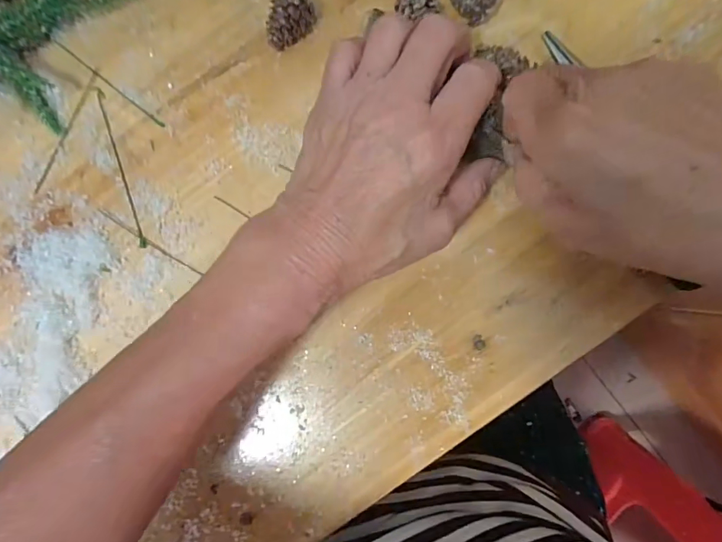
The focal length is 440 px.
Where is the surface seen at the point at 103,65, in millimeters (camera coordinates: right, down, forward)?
(-159, -127, 282)

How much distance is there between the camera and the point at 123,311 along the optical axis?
27.3 centimetres

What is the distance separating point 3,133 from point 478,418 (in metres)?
0.335

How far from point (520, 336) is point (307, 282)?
0.136 m

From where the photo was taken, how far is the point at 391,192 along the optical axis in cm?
19.5

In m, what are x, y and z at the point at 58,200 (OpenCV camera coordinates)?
(-0.184, -0.043, 0.279)

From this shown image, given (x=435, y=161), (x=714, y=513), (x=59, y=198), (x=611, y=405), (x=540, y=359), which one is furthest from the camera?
(x=611, y=405)

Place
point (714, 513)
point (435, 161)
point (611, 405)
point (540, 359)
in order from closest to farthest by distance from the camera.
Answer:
point (435, 161) < point (540, 359) < point (714, 513) < point (611, 405)

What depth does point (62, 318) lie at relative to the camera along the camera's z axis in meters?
0.272

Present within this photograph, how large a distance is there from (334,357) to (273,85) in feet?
0.553

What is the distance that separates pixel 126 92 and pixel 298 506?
0.270 m

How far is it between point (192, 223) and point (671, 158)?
0.797 ft

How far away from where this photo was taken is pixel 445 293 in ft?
0.847

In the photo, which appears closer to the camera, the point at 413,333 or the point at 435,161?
the point at 435,161

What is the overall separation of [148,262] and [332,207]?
137mm

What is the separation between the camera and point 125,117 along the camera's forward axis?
0.278m

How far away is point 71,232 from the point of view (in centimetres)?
27.5

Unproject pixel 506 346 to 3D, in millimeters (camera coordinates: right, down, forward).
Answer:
(85, 44, 255)

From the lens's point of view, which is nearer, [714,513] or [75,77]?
[75,77]

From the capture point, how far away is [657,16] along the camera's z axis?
0.253m

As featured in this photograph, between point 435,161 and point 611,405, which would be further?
point 611,405

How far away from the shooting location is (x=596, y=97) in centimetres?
16.2

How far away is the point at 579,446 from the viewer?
44.9 cm
